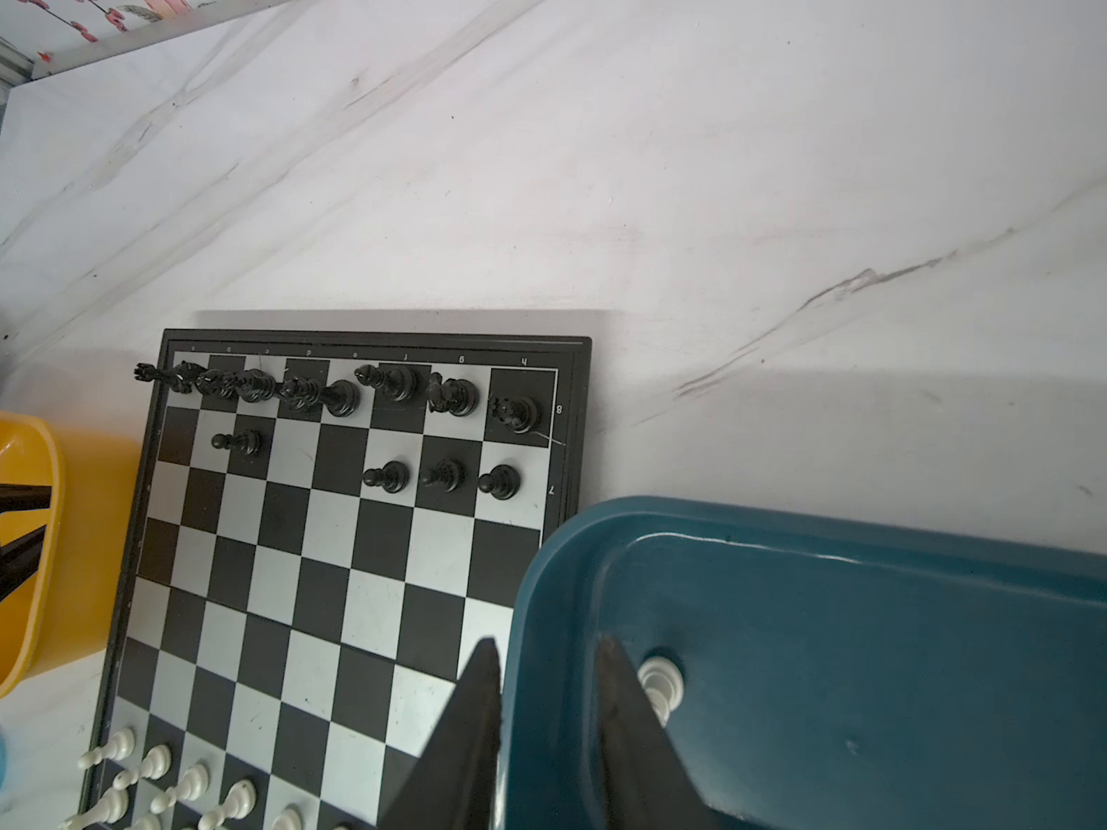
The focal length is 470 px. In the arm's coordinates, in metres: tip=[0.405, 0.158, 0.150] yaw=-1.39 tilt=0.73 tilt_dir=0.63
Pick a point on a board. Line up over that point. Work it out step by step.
Board: pixel (325, 580)
Spot straight below the gripper: (639, 563)
Offset right in the picture ~ -0.168 m
Offset up in the picture ~ -0.015 m
Picture right, in the arm's axes = (cos(yaw), sin(yaw)) = (cos(-1.39), sin(-1.39)) = (0.180, -0.984)
Picture up, in the arm's axes = (-sin(yaw), cos(yaw)) = (0.984, 0.180)
Move = offset right * picture right + offset up * picture up = -0.168 * (0.180, -0.984) + (-0.015) * (0.984, 0.180) = (-0.045, 0.163) m
Target = tip + move = (0.405, 0.158) + (-0.045, 0.163) = (0.360, 0.321) m
Length of the move = sqrt((-0.045)**2 + 0.163**2) = 0.169 m
Lined up before the move (within 0.02 m)? 0.169 >= 0.02, so no
